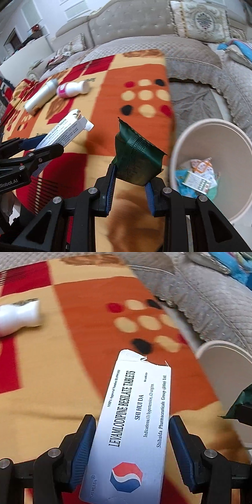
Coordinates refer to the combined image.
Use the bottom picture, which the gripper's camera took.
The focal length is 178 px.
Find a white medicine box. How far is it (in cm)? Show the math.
Pixel: (132, 434)
Edge pixels: (97, 424), (166, 440)
Apparent size = √((166 − 97)² + (440 − 424)²) = 71 px
True size ≈ 4.3 cm
Distance from the camera = focal length × true size / apparent size = 178 × 4.3 / 71 = 10.8 cm
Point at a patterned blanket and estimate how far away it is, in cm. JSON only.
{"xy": [34, 391], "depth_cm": 18.4}
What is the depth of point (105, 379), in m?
0.207
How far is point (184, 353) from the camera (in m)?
0.252
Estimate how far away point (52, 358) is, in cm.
21.1
